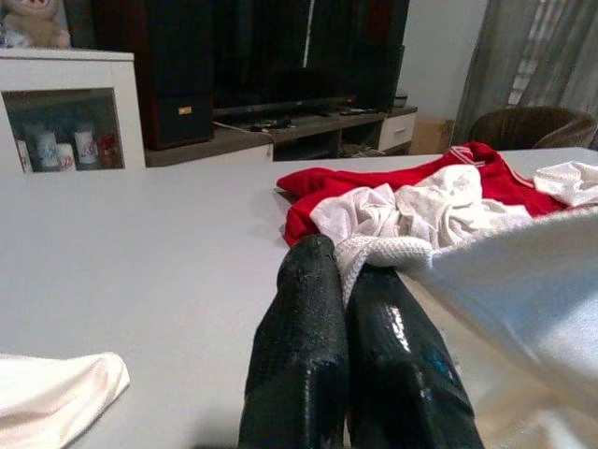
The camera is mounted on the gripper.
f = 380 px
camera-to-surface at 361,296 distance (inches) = 2.7
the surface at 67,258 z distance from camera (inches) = 16.4
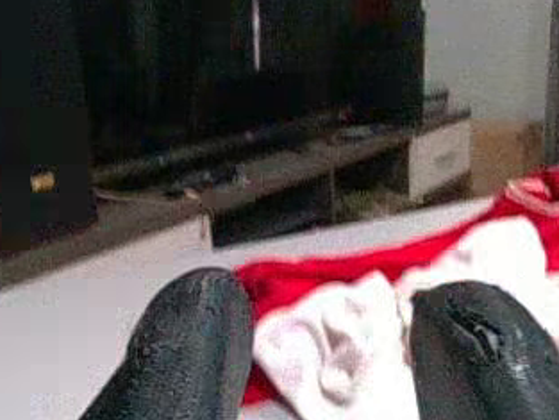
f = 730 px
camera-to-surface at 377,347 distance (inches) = 19.4
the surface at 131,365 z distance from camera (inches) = 2.9
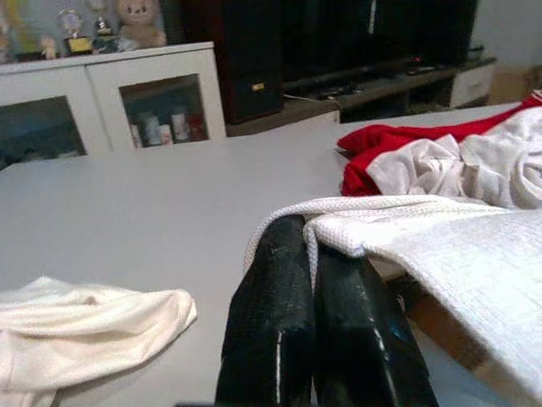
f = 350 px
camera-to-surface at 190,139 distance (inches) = 48.0
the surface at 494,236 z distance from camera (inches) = 2.7
